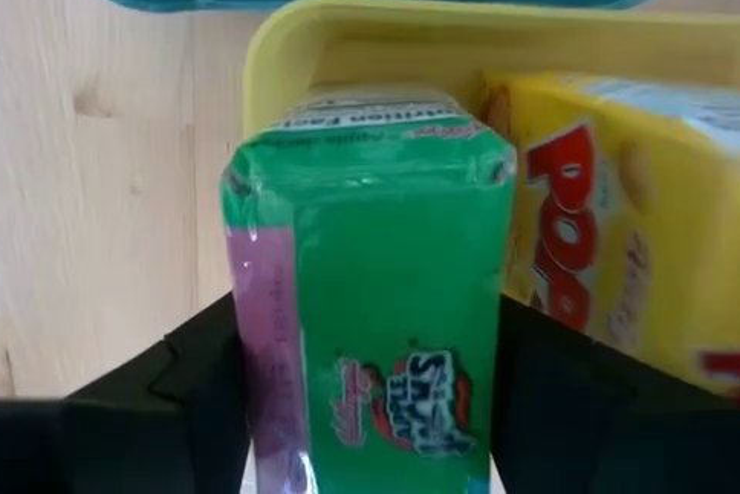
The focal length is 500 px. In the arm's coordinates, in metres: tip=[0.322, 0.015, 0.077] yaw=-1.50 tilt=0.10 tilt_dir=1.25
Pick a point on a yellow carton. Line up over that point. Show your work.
Yellow carton: pixel (658, 204)
Where the gripper would land: (366, 300)
Offset right in the picture ≈ 0.040 m
Offset up in the picture ≈ 0.032 m
Picture right, in the arm's axes = (cos(yaw), sin(yaw)) = (cos(-1.50), sin(-1.50)) = (0.071, -0.997)
Picture up, in the arm's axes = (-sin(yaw), cos(yaw)) = (0.997, 0.071)
Move = offset right × picture right + offset up × picture up = 0.040 × (0.071, -0.997) + 0.032 × (0.997, 0.071) = (0.035, -0.038) m
New position = tip + move = (0.322, 0.015) + (0.035, -0.038) = (0.357, -0.023) m
Distance to move = √(0.035² + (-0.038)²) = 0.052 m
Lined up already (within 0.02 m)? 0.052 ≥ 0.02, so no
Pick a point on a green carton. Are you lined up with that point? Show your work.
Green carton: pixel (367, 295)
Where the gripper would land: (366, 300)
Offset right in the picture ≈ -0.001 m
Offset up in the picture ≈ 0.019 m
Picture right, in the arm's axes = (cos(yaw), sin(yaw)) = (cos(-1.50), sin(-1.50)) = (0.071, -0.997)
Picture up, in the arm's axes = (-sin(yaw), cos(yaw)) = (0.997, 0.071)
Move = offset right × picture right + offset up × picture up = -0.001 × (0.071, -0.997) + 0.019 × (0.997, 0.071) = (0.019, 0.002) m
New position = tip + move = (0.322, 0.015) + (0.019, 0.002) = (0.341, 0.017) m
Distance to move = √(0.019² + 0.002²) = 0.019 m
Lined up (within 0.02 m)? 0.019 < 0.02, so yes
